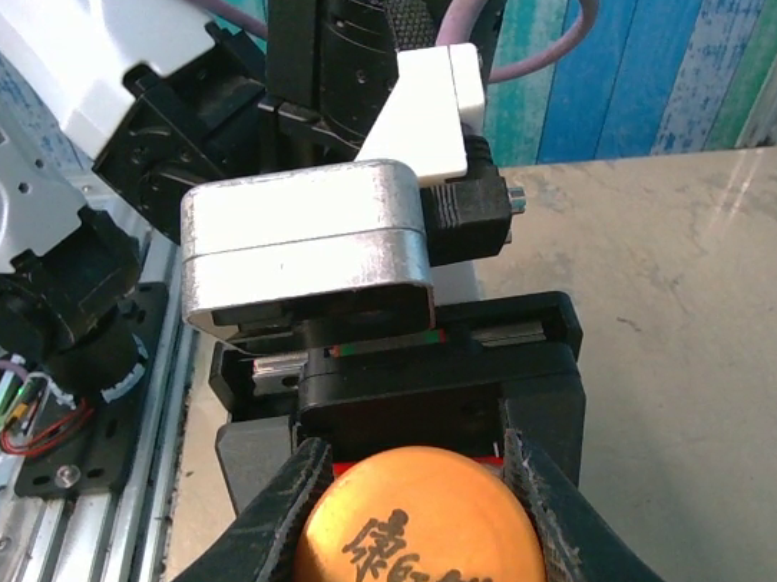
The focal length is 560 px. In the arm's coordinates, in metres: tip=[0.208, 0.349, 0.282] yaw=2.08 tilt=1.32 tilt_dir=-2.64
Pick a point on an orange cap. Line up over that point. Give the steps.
Orange cap: pixel (419, 566)
Spot straight below the gripper: below the picture
Offset right in the picture ≈ 0.000 m
Offset up in the picture ≈ -0.023 m, ignoring height (the point only appears above the landing spot because of the viewpoint)
Picture right, in the arm's axes = (cos(yaw), sin(yaw)) = (cos(2.08), sin(2.08)) = (-0.487, 0.873)
Picture up, in the arm's axes = (-sin(yaw), cos(yaw)) = (-0.873, -0.487)
Move = offset right × picture right + offset up × picture up = 0.000 × (-0.487, 0.873) + (-0.023) × (-0.873, -0.487) = (0.020, 0.011) m
Goal = tip + move = (0.208, 0.349) + (0.020, 0.011) = (0.228, 0.360) m
Distance to move = √(0.020² + 0.011²) = 0.023 m
Lined up already (within 0.02 m)? 0.023 ≥ 0.02, so no
